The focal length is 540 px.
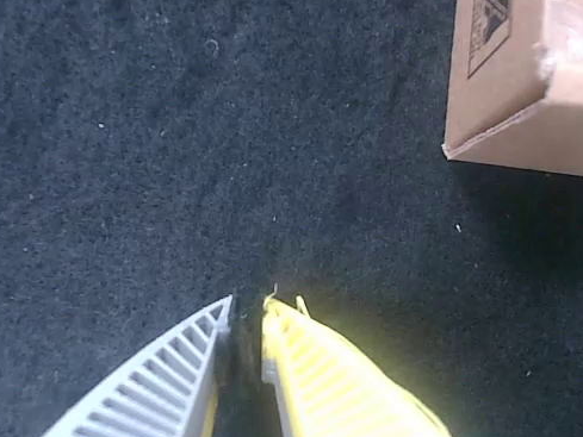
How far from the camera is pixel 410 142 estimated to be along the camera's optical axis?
0.475ft

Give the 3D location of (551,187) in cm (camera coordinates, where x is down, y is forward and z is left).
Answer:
(-0.8, 14.5, -6.9)

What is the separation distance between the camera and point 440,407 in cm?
13.6

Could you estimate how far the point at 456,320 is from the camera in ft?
0.455

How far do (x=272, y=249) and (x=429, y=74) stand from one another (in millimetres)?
64

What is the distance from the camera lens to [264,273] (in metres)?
0.138

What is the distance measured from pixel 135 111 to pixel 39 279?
0.159ft

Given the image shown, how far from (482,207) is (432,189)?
1.4 cm

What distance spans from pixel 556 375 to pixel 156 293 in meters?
0.104

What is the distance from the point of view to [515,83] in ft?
0.346

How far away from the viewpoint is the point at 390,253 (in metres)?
0.140

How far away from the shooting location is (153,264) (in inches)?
5.38

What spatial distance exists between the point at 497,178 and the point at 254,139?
0.215 ft

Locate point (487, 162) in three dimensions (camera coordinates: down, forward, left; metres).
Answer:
(-0.015, 0.144, -0.052)

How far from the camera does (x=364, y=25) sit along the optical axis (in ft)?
0.489

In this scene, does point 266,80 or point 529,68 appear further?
point 266,80

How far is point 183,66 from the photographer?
145 mm

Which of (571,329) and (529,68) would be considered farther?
(571,329)

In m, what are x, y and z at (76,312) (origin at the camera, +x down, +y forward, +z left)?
(0.023, 0.134, 0.053)

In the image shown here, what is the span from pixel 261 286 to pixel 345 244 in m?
0.024
